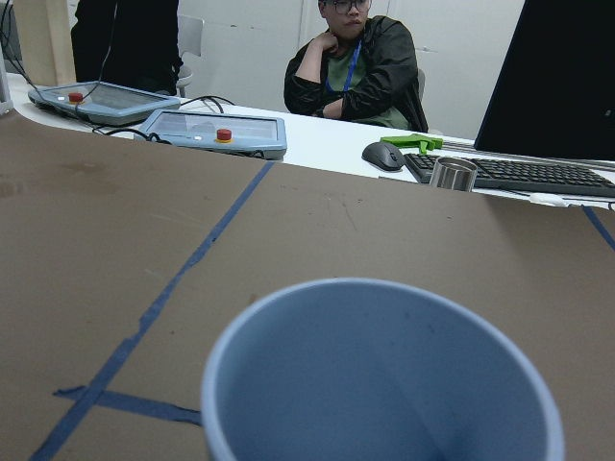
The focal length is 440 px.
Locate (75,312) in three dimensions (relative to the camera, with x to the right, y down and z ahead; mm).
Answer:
(-155, 55, 294)

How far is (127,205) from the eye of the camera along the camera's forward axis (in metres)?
0.44

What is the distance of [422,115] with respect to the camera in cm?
169.0

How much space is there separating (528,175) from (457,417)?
91.2 cm

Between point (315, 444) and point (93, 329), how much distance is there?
0.19 metres

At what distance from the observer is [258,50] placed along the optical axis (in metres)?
2.34

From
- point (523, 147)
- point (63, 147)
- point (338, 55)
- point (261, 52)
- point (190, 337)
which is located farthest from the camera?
point (261, 52)

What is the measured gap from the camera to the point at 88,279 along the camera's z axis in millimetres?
327

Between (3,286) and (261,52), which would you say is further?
(261,52)

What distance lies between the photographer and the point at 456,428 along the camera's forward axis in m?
0.13

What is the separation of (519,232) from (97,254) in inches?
16.44

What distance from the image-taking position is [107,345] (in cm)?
27.1

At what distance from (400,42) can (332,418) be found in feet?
5.30

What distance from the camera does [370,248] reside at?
1.363ft

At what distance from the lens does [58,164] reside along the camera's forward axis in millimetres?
505

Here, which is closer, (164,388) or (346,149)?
(164,388)

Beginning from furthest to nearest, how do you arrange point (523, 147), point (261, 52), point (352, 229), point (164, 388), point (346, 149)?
point (261, 52) → point (346, 149) → point (523, 147) → point (352, 229) → point (164, 388)

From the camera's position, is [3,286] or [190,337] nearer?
[190,337]

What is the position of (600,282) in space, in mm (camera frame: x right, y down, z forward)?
(268, 50, 407)

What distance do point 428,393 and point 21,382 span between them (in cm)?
22.0

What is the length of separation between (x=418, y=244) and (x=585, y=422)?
207 mm

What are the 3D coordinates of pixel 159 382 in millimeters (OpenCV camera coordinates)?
(-84, 87, 251)

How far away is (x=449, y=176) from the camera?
59.5cm
